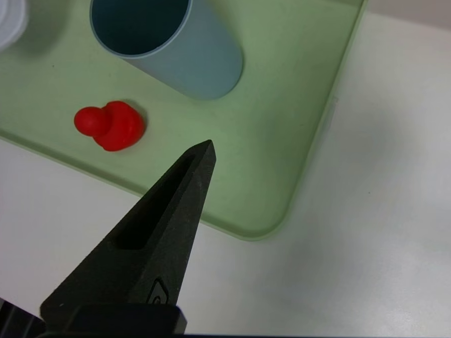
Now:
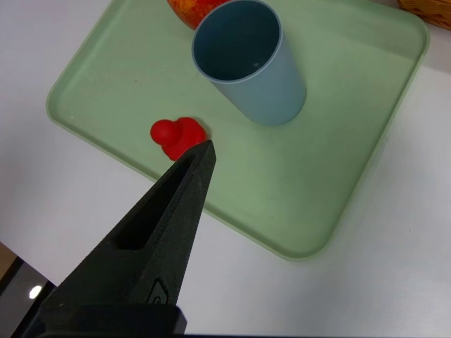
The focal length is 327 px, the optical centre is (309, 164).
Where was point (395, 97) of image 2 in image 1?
[340, 51]
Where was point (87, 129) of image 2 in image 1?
[6, 128]
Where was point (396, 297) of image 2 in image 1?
[361, 264]
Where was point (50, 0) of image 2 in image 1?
out of view
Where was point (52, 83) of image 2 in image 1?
out of view
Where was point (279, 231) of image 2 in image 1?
[233, 212]
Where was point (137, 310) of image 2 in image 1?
on the gripper
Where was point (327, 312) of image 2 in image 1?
[292, 288]
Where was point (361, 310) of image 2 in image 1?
[327, 282]
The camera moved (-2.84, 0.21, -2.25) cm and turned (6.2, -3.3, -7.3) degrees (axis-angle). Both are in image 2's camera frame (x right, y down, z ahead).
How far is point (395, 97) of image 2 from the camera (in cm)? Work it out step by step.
In image 1: (340, 51)
Lens distortion: small
Corrected for the turn = (340, 51) rotated by (-6.2, 3.3, 7.3) degrees = (370, 94)
Disparity in x = 370 − 395 = -25 px
Pixels from centre = 370 − 309 = 61 px
Depth = (focal length × move right − pixels from centre × move ahead) / disparity = (327 × (-2.84) − 61 × (-2.25)) / (-25) = (-928.68 − (-137.25)) / (-25) = -791.43 / (-25) = 31.7 cm
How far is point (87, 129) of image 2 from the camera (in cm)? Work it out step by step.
In image 1: (6, 128)
Lens distortion: too large to triangulate
Depth by eye ≈ 37.7 cm
